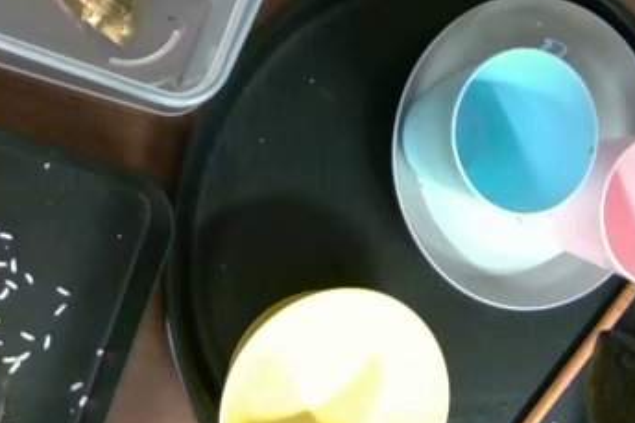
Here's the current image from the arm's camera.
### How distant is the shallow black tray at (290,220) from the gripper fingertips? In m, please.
Something like 0.245 m.

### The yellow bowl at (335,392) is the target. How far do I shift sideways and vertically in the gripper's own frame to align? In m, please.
Go 0.019 m to the right and 0.200 m down.

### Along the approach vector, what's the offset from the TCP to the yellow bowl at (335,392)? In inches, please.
Approx. 7.0 in.

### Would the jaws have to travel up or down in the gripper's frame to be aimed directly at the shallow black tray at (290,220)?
Move the gripper down.

